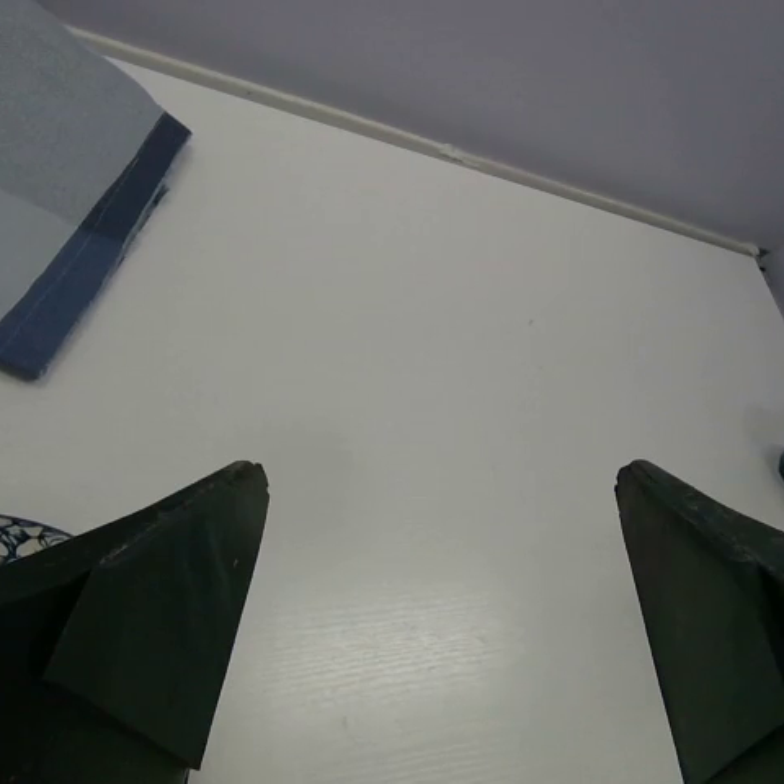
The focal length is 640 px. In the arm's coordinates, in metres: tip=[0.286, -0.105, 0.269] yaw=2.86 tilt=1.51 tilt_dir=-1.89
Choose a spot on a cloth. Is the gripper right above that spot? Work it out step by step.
Cloth: pixel (57, 151)
Going straight down, the gripper lands at: (227, 679)
Offset right in the picture ≈ -0.178 m
Offset up in the picture ≈ 0.305 m
Picture right, in the arm's axes = (cos(yaw), sin(yaw)) = (cos(2.86), sin(2.86)) = (-0.961, 0.278)
Picture up, in the arm's axes = (-sin(yaw), cos(yaw)) = (-0.278, -0.961)
Move = offset right × picture right + offset up × picture up = -0.178 × (-0.961, 0.278) + 0.305 × (-0.278, -0.961) = (0.086, -0.343) m
New position = tip + move = (0.286, -0.105) + (0.086, -0.343) = (0.372, -0.448) m
Length of the move = √(0.086² + (-0.343)²) = 0.354 m
Lined up (within 0.02 m)? 0.354 ≥ 0.02, so no
